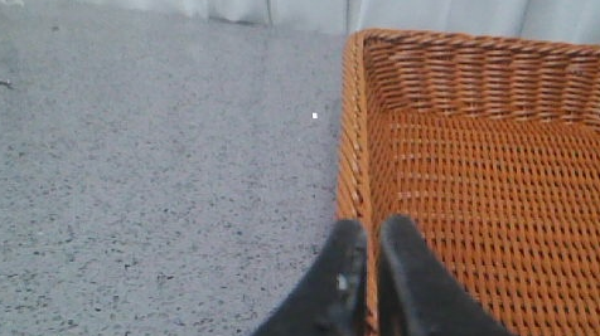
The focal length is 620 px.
**Report fingertip-to-brown woven wicker basket at (595, 203) range. Round it.**
31 centimetres.

